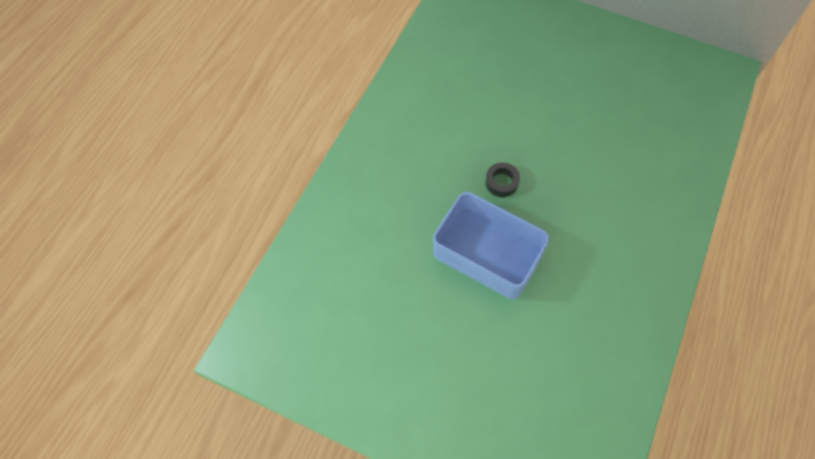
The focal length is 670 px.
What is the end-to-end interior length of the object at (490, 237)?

13.7 centimetres

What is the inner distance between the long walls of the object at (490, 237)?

9.0 centimetres

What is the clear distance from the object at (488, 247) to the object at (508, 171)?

4.0 centimetres

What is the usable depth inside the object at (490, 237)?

4.7 centimetres

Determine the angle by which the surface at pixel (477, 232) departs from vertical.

90°

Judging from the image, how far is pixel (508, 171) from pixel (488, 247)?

12.8 centimetres

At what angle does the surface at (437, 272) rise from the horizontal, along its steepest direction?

0°

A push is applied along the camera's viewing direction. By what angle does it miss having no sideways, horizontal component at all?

26°

